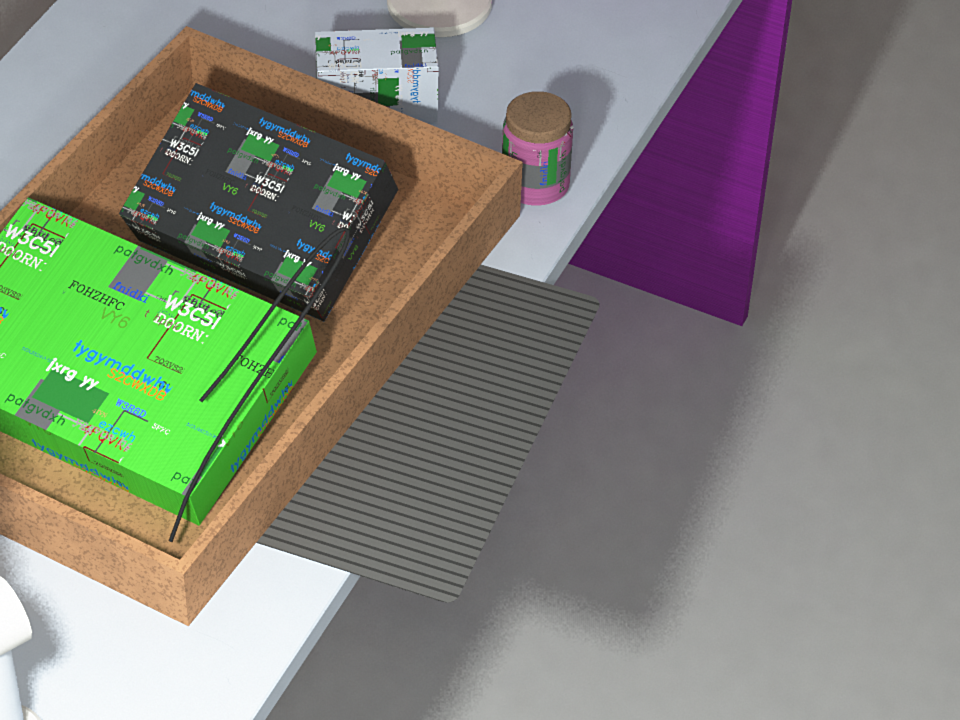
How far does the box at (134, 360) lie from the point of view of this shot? Close to 2.44 metres.
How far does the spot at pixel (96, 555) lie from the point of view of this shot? Close to 2.33 metres.
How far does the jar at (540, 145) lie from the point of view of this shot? Close to 2.64 metres.
